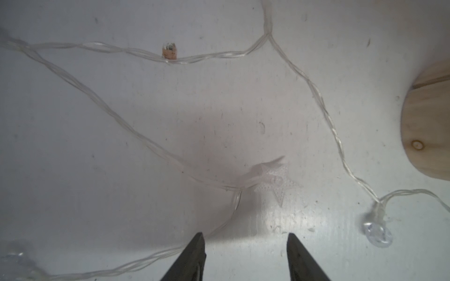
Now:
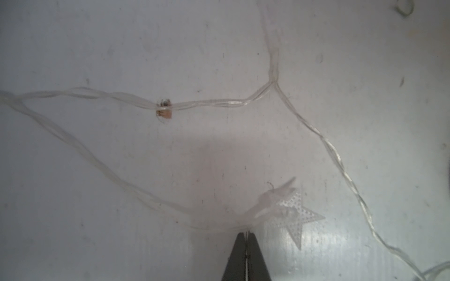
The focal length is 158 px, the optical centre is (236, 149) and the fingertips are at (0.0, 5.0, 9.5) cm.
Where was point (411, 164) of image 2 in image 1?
[373, 112]
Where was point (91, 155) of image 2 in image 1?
[104, 101]
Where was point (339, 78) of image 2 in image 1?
[320, 35]
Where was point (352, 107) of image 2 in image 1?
[330, 61]
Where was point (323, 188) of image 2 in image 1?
[305, 129]
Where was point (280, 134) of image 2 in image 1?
[272, 80]
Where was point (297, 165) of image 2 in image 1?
[284, 109]
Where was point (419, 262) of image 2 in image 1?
[376, 191]
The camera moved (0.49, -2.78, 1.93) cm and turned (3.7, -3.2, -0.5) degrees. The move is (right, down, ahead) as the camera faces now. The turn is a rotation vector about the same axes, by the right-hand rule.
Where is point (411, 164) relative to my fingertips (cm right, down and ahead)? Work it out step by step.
Same point in image 1: (373, 112)
Lens distortion: small
Corrected for the turn = (373, 112) rotated by (-3.7, 3.2, 0.5) degrees = (388, 122)
Disparity in y = 122 - 164 = -42 px
Pixels from centre = 122 - 149 = -27 px
Depth = (focal length * move down - pixels from centre * move ahead) / disparity = (158 * (-2.78) - (-27) * 1.93) / (-42) = (-439.24 - (-52.11)) / (-42) = -387.13 / (-42) = 9.2 cm
Right of the camera = (x - centre x) * depth / focal length = (411 - 236) * 9.2 / 158 = 10.2 cm
Down from the camera = (y - centre y) * depth / focal length = (164 - 149) * 9.2 / 158 = 0.9 cm
From the fingertips = (right, down, depth) - fingertips = (10.2, 0.9, 9.2) - (0.0, 5.0, 9.5) = (10.2, -4.1, -0.3) cm
Would closing now pinch that exact spot? no
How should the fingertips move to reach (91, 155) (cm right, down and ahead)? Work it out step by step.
Same point in image 1: (104, 101)
Lens distortion: small, but non-square pixels can throw off triangulation
Depth by eye: about 9.3 cm
Right of the camera: about -8.7 cm
Down from the camera: about 0.3 cm
From the fingertips = (right, down, depth) - fingertips = (-8.7, 0.3, 9.3) - (0.0, 5.0, 9.5) = (-8.7, -4.7, -0.2) cm
Would closing now pinch that exact spot? no
